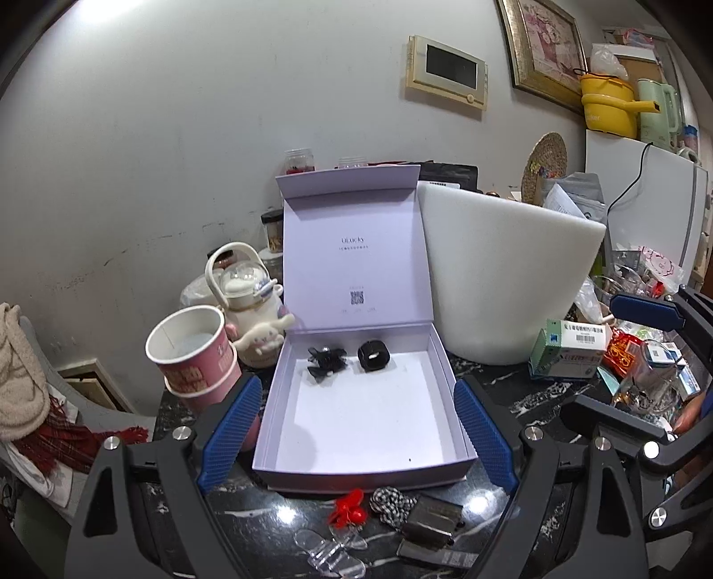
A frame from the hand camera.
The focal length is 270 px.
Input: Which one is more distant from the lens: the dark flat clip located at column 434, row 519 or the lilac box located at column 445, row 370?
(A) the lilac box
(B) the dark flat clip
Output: A
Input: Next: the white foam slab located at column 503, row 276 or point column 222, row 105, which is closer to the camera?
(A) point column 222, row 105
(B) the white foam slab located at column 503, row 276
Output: B
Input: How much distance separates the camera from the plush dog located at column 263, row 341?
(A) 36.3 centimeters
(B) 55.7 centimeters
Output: A
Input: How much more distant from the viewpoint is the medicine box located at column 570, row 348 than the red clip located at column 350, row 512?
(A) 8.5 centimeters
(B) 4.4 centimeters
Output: A
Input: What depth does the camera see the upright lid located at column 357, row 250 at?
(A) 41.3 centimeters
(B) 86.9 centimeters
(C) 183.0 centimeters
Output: A
